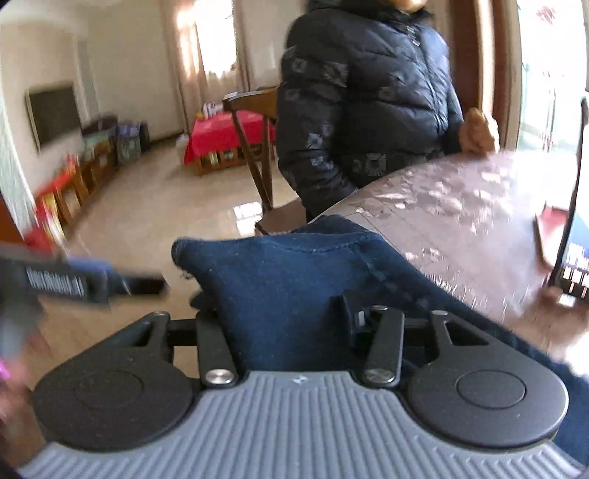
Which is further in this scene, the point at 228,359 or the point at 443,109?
the point at 443,109

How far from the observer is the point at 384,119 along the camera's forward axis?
1.543 feet

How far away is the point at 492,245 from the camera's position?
21.9cm

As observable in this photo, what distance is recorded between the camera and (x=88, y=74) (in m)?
3.121

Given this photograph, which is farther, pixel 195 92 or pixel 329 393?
pixel 195 92

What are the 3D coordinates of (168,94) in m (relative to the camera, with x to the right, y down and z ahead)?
(-2.251, -2.419, 3.904)

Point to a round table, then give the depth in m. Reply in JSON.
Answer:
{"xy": [459, 206], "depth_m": 0.280}

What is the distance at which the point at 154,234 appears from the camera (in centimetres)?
201.0

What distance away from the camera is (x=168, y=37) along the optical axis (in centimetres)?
338.6

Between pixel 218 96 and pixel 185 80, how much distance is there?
0.678 meters

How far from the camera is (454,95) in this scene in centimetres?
54.0

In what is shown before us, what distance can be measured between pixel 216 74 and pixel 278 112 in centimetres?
448.2

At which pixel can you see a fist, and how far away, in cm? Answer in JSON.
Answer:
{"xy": [478, 131], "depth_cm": 40.2}

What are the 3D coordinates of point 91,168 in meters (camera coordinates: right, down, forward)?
(-2.786, -0.895, 2.849)

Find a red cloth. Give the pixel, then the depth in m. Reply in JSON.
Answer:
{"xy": [224, 133], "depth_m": 2.546}

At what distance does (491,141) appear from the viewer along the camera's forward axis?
1.279 feet

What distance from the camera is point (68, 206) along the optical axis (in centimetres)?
231.8

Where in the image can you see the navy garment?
[294,279]

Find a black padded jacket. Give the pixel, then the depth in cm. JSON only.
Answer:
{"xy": [361, 96], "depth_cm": 45.9}

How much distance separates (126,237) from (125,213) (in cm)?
56.3

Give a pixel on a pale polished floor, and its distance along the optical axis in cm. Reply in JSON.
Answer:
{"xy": [147, 220], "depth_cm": 223.2}

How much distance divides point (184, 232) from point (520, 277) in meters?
2.089

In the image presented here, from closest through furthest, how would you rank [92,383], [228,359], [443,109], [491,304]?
1. [92,383]
2. [228,359]
3. [491,304]
4. [443,109]
